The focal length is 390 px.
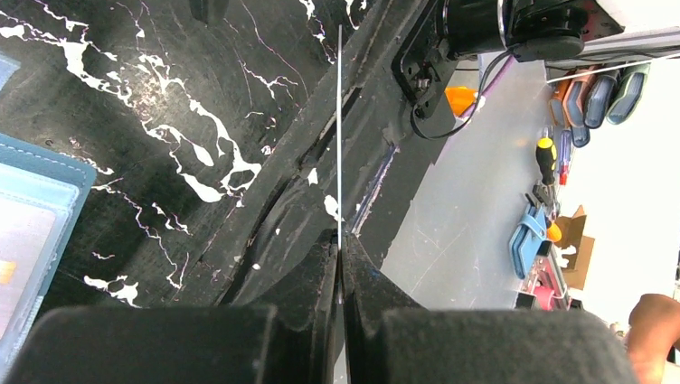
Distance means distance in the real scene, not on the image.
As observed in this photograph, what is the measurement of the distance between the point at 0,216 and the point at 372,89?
249mm

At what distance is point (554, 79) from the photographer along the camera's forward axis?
0.647 m

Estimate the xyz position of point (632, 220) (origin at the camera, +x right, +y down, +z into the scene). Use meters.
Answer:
(1.597, 0.153, 2.089)

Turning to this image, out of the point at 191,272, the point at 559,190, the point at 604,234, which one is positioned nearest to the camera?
the point at 191,272

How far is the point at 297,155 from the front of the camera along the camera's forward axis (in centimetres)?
27.0

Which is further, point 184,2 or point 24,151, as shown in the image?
point 184,2

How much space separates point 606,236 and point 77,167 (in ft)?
8.260

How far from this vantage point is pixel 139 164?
7.52 inches

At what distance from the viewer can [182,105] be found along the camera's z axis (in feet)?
0.668

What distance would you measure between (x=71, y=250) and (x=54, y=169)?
0.126 ft

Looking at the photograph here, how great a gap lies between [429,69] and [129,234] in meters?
0.281

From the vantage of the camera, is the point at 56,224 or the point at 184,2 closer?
the point at 56,224

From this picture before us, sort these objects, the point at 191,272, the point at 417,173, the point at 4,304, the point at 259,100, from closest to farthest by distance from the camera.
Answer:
the point at 4,304
the point at 191,272
the point at 259,100
the point at 417,173

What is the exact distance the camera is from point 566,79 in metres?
0.643

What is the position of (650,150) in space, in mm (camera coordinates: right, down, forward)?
(1805, -241, 2218)

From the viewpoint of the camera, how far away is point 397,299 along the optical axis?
79 mm

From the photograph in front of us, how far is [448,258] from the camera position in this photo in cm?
44.5

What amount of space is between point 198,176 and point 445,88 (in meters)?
0.272

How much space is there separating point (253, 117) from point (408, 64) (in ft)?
0.540

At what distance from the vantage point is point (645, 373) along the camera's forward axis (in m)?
0.681

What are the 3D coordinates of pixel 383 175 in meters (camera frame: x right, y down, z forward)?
(0.038, -0.014, 0.337)

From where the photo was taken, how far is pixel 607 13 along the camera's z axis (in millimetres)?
272
